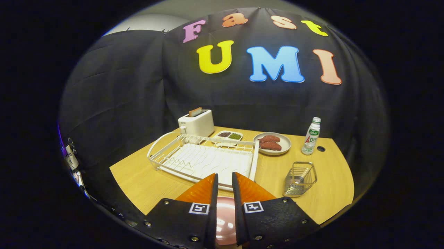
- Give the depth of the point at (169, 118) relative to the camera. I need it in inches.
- 37.9 inches.
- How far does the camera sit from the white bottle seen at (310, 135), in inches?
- 14.9 inches.
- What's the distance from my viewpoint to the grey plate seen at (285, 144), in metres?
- 0.510 metres.
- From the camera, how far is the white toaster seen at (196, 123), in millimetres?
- 557 millimetres.
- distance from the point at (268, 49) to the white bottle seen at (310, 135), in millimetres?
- 610 millimetres.
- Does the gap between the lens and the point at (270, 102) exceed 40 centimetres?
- Yep.
